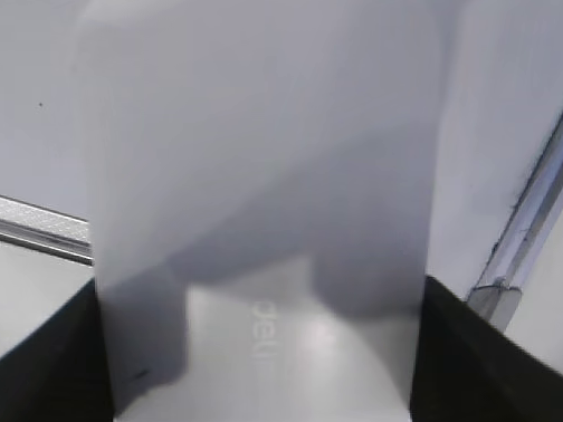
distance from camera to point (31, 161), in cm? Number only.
24

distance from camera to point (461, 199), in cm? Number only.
25

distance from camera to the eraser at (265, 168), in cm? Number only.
10

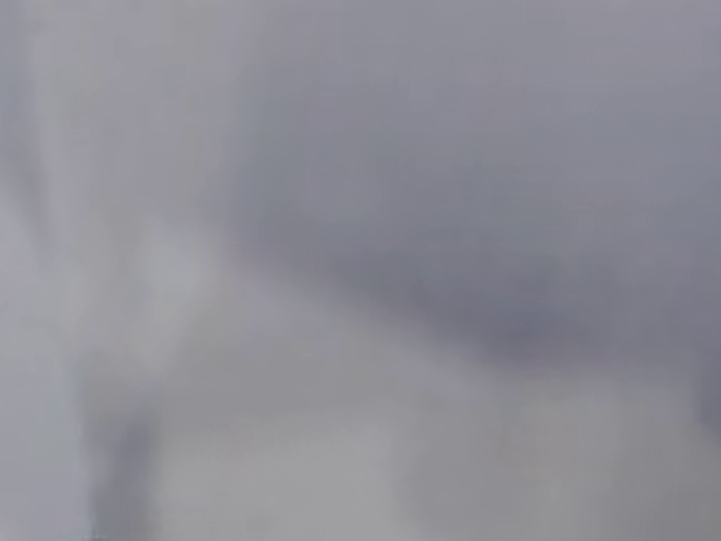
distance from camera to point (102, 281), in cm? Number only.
10

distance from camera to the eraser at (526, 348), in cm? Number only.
10

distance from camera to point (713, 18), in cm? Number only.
9

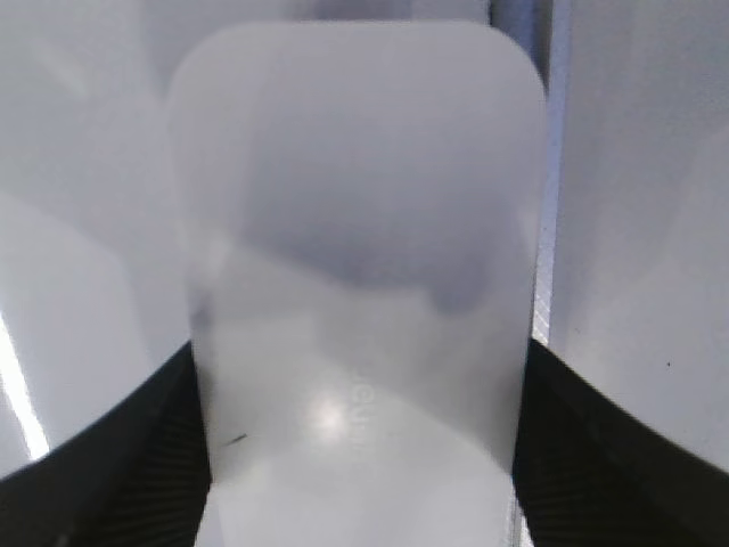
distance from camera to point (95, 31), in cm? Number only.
14

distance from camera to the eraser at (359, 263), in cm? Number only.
10

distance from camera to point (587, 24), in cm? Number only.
15

